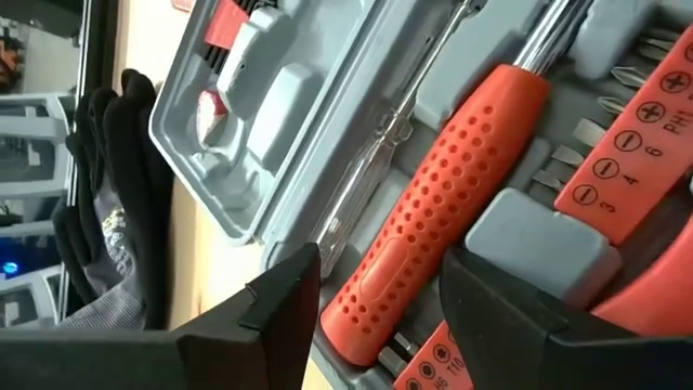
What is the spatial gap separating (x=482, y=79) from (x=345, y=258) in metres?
0.071

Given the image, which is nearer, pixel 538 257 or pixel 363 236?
pixel 538 257

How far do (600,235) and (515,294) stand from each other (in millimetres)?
24

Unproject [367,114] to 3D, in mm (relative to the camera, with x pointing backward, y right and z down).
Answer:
(-111, 6, -27)

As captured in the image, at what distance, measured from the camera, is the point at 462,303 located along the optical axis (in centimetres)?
8.9

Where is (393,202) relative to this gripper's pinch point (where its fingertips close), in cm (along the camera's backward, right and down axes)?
(-0.4, 0.4, -1.8)

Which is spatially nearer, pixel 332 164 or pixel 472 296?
pixel 472 296

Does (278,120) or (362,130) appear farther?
(278,120)

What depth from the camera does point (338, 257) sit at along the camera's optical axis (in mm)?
125

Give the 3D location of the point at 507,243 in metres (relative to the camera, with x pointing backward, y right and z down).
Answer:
(-0.086, 0.039, 0.011)

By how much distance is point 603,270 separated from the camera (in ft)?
0.248

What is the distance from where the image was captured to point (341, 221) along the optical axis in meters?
0.120

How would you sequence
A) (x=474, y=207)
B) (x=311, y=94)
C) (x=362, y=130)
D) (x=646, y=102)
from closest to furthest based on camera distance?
(x=646, y=102) < (x=474, y=207) < (x=362, y=130) < (x=311, y=94)

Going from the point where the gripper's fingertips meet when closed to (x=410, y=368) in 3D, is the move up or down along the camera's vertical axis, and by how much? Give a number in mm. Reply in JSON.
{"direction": "down", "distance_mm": 28}

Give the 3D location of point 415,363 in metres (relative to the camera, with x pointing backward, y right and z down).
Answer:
(-0.097, 0.018, 0.046)

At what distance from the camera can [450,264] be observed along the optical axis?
0.311 feet

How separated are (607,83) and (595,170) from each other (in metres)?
0.022

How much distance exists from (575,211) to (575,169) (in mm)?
12

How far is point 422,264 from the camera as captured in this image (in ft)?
0.324

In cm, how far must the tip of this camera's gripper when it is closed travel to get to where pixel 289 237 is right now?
3.4

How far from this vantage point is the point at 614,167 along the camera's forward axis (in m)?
0.074

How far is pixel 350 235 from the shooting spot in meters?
0.123

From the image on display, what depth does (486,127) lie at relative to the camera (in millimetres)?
88

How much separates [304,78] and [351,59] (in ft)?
0.100

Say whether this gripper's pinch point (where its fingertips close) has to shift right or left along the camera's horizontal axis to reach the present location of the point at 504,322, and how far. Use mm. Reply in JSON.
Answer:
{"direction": "right", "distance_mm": 21}

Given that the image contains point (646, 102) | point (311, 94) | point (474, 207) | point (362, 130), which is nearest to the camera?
point (646, 102)

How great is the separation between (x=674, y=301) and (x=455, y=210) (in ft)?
0.153
